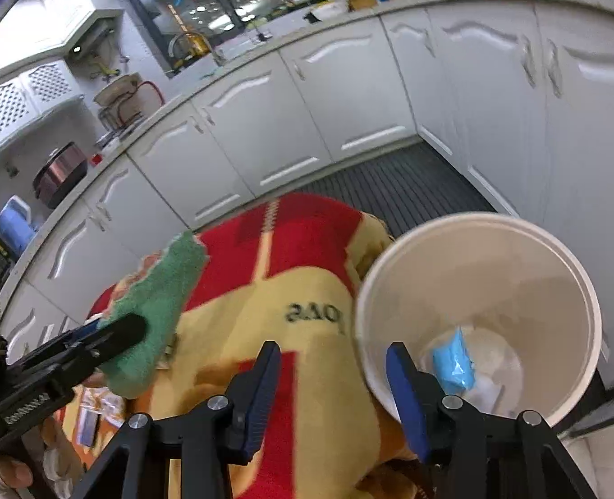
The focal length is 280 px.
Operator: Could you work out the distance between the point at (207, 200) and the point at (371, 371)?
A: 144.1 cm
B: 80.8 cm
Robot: A: 144.1 cm
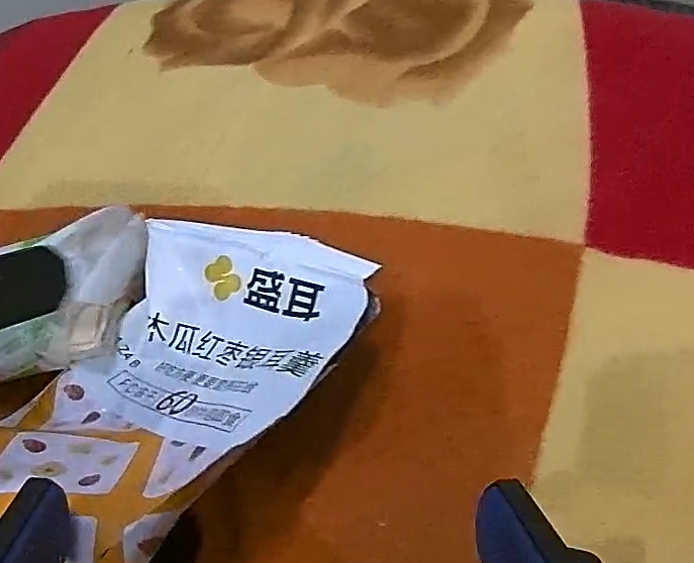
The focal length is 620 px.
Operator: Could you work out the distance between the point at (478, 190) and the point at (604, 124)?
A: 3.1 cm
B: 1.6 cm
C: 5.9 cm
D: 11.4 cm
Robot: C: 5.9 cm
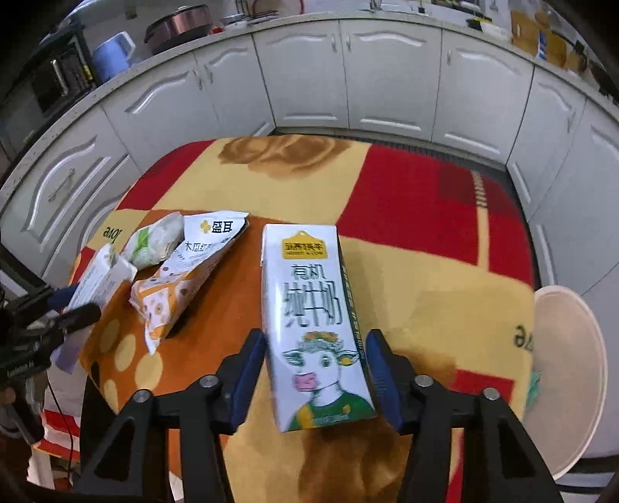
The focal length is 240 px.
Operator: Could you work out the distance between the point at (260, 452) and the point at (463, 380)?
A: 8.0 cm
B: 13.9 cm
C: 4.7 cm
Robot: B: 13.9 cm
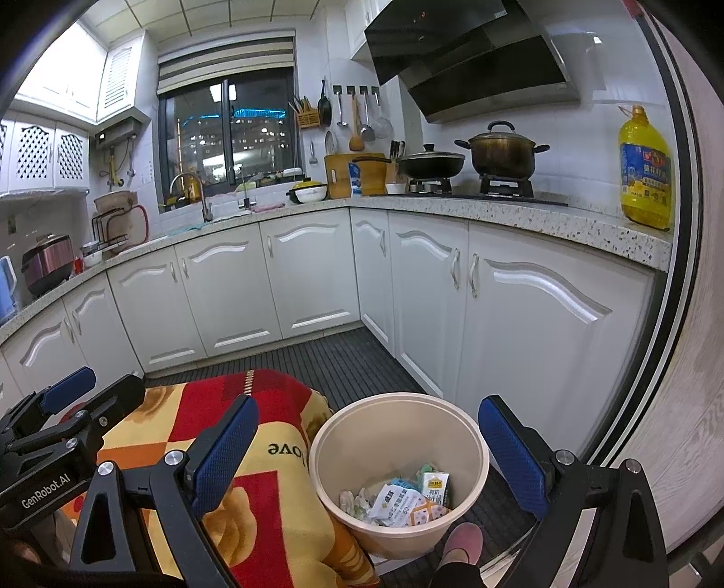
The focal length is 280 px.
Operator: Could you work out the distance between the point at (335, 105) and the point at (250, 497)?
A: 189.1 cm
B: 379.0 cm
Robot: A: 189.1 cm
